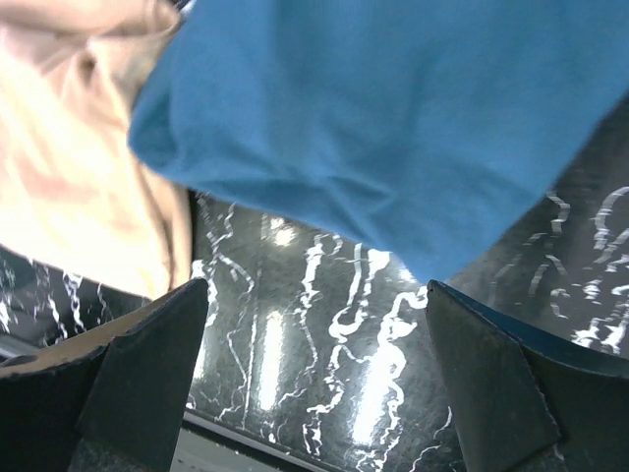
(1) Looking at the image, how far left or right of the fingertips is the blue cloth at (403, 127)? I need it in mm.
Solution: Right: 44 millimetres.
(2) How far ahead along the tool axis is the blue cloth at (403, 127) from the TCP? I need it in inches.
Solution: 3.3 inches.
